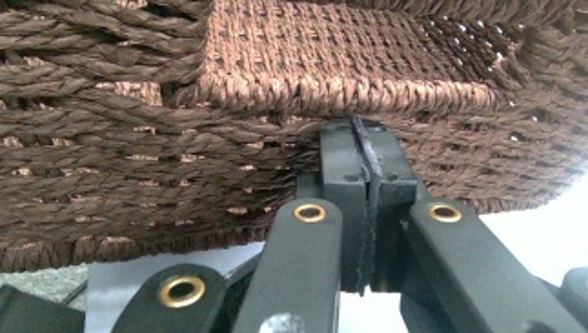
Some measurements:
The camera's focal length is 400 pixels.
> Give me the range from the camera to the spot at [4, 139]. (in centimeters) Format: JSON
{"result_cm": 10.6}
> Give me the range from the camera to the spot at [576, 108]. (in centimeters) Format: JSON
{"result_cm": 14.6}
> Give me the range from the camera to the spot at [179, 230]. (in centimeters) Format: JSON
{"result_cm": 15.2}
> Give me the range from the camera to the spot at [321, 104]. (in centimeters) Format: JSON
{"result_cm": 10.8}
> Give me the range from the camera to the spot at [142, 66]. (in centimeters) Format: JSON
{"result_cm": 9.9}
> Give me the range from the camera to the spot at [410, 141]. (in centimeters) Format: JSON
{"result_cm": 13.3}
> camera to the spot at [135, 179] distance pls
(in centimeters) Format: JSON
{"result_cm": 12.8}
